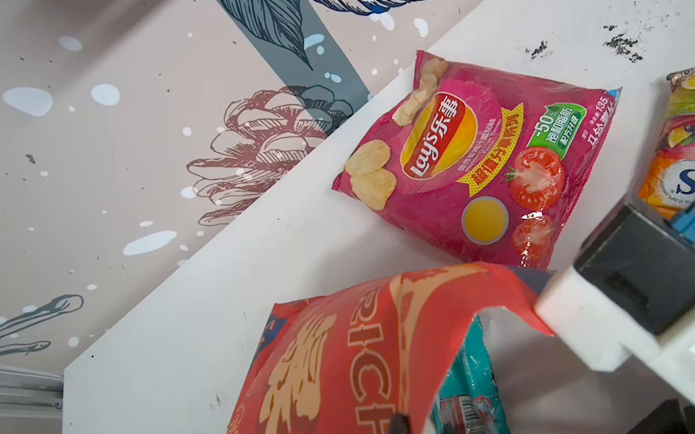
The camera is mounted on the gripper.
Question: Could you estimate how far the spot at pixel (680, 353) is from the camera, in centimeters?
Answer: Depth: 8.7 cm.

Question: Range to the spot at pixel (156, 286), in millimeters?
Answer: Maybe 610 mm.

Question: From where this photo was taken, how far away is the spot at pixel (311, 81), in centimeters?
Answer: The spot at pixel (311, 81) sits about 51.4 cm away.

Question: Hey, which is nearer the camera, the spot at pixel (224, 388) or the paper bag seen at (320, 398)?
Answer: The paper bag seen at (320, 398), by the look of it.

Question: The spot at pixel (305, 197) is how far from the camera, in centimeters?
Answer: Roughly 51.5 cm from the viewpoint.

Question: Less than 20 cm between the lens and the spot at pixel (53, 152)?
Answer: no

